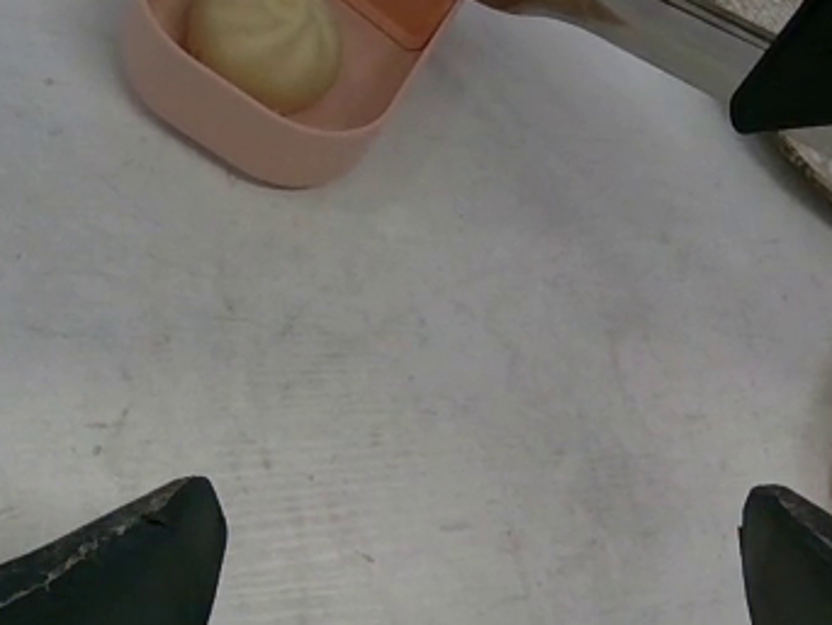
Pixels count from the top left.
the cream bun at (261, 30) approach depth from fingertips: 9.6 inches
fingertips to the pink tray at (212, 122) along approach axis: 8.4 inches
the pink tray at (212, 122) offset from gripper (L/R): 4.1 inches to the left
